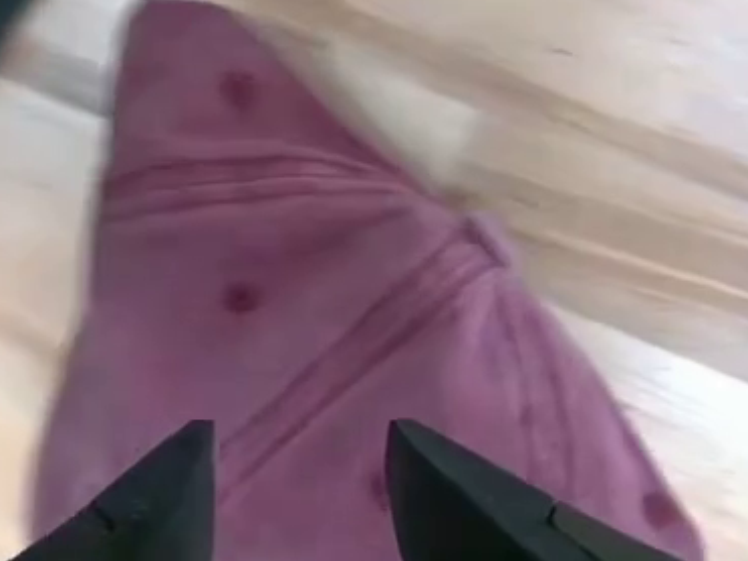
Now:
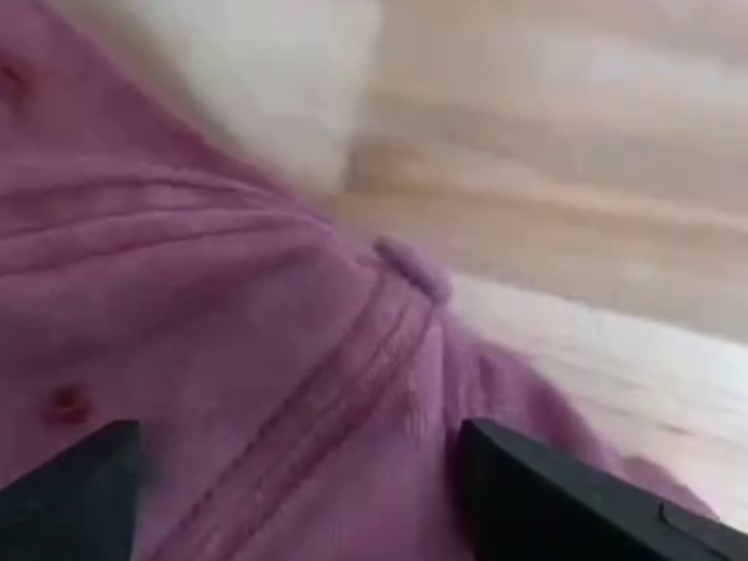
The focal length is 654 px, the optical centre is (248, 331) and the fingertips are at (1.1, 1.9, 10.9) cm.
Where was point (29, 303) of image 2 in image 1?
[226, 220]
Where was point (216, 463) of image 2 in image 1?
[322, 342]
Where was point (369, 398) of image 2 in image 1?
[434, 308]
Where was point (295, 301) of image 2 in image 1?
[391, 240]
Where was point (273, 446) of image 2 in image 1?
[363, 334]
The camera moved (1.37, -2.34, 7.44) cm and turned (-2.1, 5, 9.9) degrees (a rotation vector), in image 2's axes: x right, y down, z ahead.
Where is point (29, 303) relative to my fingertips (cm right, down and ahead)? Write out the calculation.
In image 1: (226, 220)
Lens distortion: small
With the camera's turn undone = (226, 220) rotated by (2.1, -5, -9.9) degrees = (147, 205)
Disparity in x = 147 - 29 = 118 px
Pixels from centre = 147 - 248 = -101 px
Depth = (focal length * move right - pixels from centre * move ahead) / disparity = (654 * 1.37 - (-101) * 7.44) / 118 = (895.98 - (-751.44)) / 118 = 1647.42 / 118 = 14.0 cm
Right of the camera = (x - centre x) * depth / focal length = (29 - 248) * 14.0 / 654 = -4.7 cm
Down from the camera = (y - centre y) * depth / focal length = (303 - 331) * 14.0 / 654 = -0.6 cm
From the fingertips = (right, down, depth) - fingertips = (-4.7, -0.6, 14.0) - (1.1, 1.9, 10.9) = (-5.8, -2.5, 3.1) cm
Is that point where the fingertips would close? no
